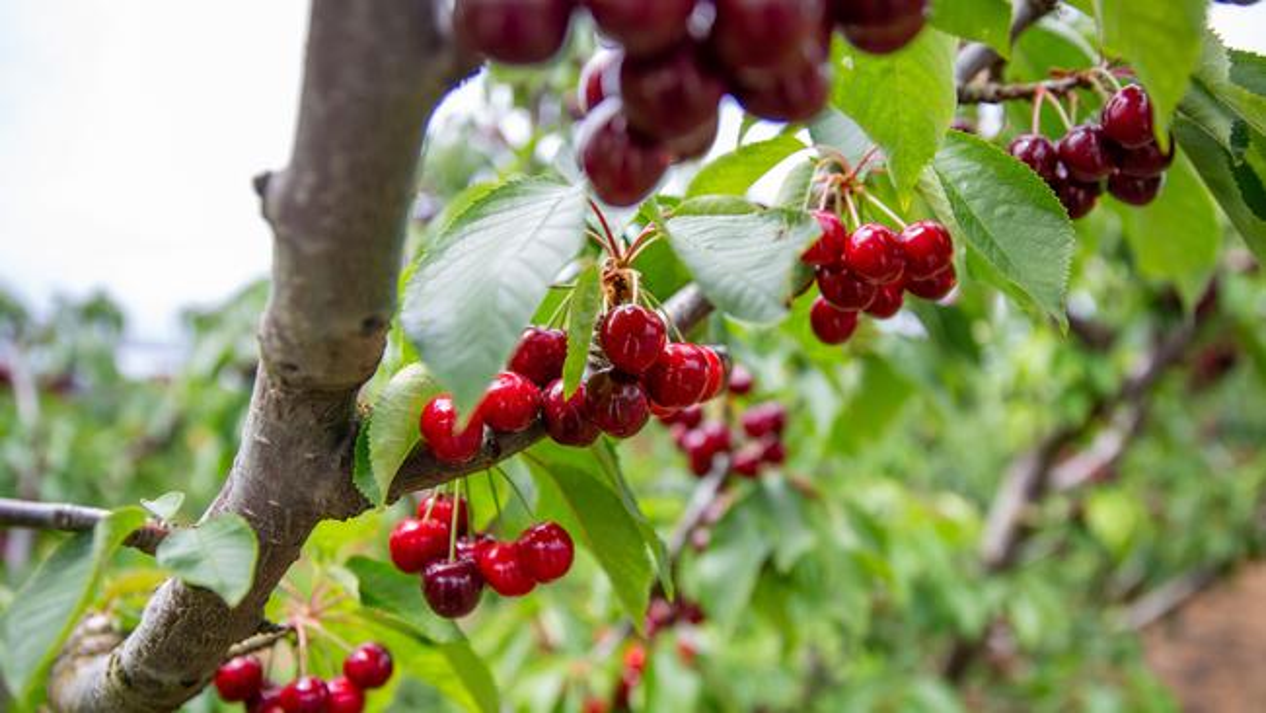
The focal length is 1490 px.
**Question:** Of the two, the cherry located at (618, 156) and the cluster of cherries located at (474, 556), which one is farther back?
[1] the cherry
[2] the cluster of cherries
**Answer:** 2

**Question:** Estimate the distance between the camera and the spot at (1163, 86).
[1] 96 mm
[2] 445 mm
[3] 206 mm
**Answer:** 2

**Question:** How far does the camera sit from the spot at (363, 88)?
[1] 251 mm
[2] 612 mm
[3] 392 mm
**Answer:** 3

**Question:** Give me the range from the camera to the spot at (464, 376).
[1] 76 mm
[2] 134 mm
[3] 237 mm
[4] 418 mm
**Answer:** 4

**Question:** Distance of the spot at (988, 184) from the lens?
[1] 949 mm
[2] 346 mm
[3] 1570 mm
[4] 573 mm
**Answer:** 4

